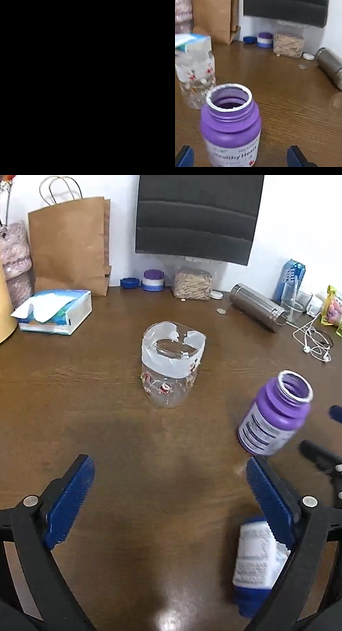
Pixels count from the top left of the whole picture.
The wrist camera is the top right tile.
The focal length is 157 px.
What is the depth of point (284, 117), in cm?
26.2
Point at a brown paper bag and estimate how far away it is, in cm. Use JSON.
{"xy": [215, 9], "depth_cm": 50.7}
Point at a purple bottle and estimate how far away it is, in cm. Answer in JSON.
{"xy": [230, 134], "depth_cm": 13.5}
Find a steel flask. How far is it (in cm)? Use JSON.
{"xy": [336, 69], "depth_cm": 32.3}
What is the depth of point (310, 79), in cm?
36.7
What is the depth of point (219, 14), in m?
0.509
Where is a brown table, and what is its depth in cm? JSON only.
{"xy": [306, 136], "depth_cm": 22.7}
